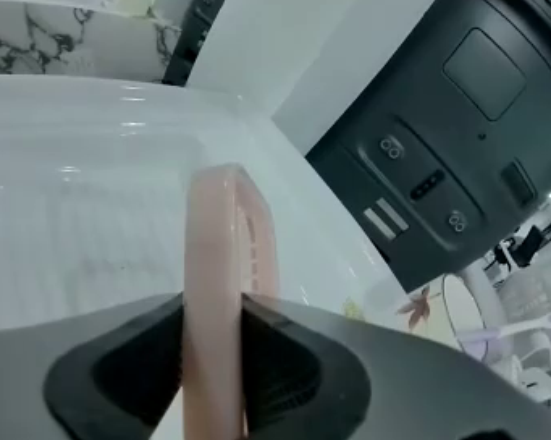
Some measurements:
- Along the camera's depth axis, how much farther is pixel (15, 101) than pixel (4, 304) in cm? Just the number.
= 3.1
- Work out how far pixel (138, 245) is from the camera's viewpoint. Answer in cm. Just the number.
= 15.8
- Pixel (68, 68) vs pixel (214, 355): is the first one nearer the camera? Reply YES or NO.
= NO
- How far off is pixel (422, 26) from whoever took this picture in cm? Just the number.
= 38.9
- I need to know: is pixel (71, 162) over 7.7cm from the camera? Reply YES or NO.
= YES
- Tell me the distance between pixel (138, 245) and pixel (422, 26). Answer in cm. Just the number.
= 62.1
